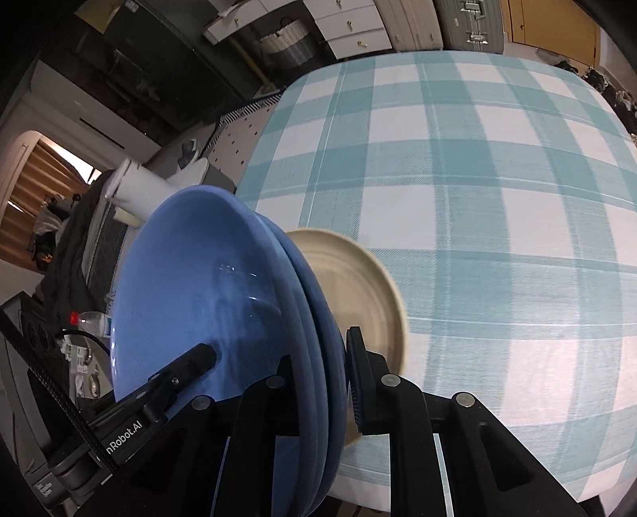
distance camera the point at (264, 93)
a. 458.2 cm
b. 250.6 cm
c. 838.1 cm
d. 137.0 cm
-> d
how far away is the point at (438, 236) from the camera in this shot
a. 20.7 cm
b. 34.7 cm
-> a
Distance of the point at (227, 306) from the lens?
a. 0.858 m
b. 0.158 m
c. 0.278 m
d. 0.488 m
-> b
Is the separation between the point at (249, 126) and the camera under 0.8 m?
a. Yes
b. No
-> b
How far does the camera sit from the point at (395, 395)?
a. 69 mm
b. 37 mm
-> a
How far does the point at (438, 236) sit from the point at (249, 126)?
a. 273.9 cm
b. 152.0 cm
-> b
